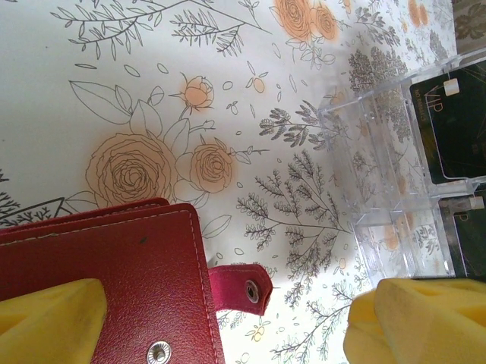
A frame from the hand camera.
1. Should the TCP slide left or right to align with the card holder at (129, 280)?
I'm going with left.
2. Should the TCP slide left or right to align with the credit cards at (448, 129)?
I'm going with right.
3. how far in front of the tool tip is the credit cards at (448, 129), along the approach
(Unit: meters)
About 0.153 meters.
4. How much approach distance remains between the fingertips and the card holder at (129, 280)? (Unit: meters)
About 0.007 meters, forward only.
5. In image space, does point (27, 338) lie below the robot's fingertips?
Yes.
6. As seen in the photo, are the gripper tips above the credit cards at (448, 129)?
No.
